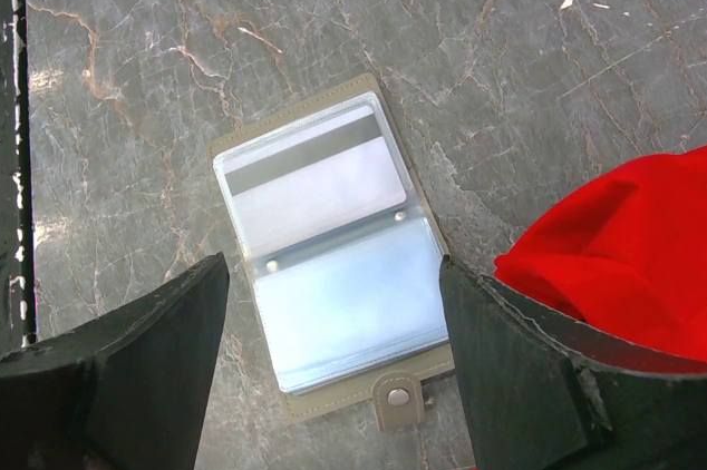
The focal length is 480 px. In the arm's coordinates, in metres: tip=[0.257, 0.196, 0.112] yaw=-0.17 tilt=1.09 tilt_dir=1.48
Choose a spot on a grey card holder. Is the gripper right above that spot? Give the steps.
Grey card holder: pixel (341, 246)
Spot straight below the gripper: (361, 278)
Gap right in the picture ≈ -0.010 m
Gap up in the picture ≈ 0.017 m
Picture right, in the arm's axes = (cos(yaw), sin(yaw)) = (cos(-0.17), sin(-0.17)) = (0.986, -0.169)
Picture up, in the arm's axes = (-sin(yaw), cos(yaw)) = (0.169, 0.986)
Move = gap right × picture right + gap up × picture up = -0.010 × (0.986, -0.169) + 0.017 × (0.169, 0.986) = (-0.007, 0.018) m
New position = tip + move = (0.257, 0.196) + (-0.007, 0.018) = (0.250, 0.214) m
Length of the move = √((-0.007)² + 0.018²) = 0.019 m
Lined up (within 0.02 m)? 0.019 < 0.02, so yes
